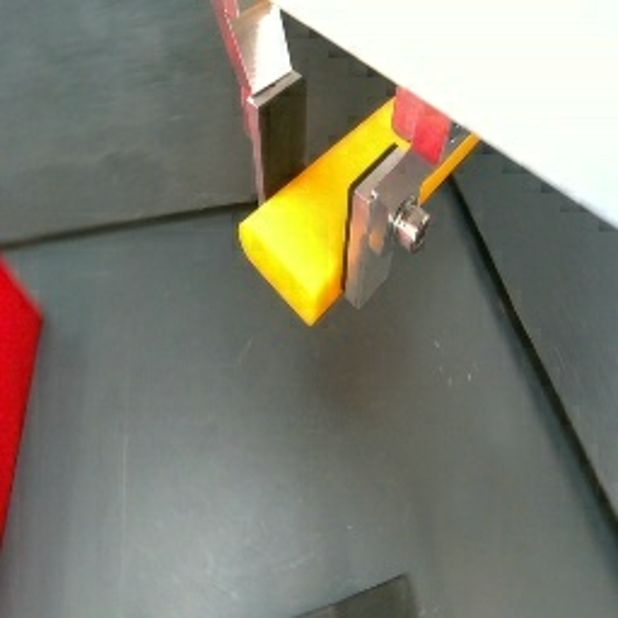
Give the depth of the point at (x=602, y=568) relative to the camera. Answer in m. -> It's 0.189 meters away.
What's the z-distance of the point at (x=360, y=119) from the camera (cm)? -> Somewhere near 28.5 centimeters.
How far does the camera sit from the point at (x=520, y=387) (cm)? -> The point at (x=520, y=387) sits about 23.1 centimeters away.
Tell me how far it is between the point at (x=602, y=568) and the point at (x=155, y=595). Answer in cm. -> I get 22.3 centimeters.
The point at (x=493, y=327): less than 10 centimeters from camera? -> Nope
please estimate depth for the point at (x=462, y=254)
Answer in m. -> 0.276 meters or so.
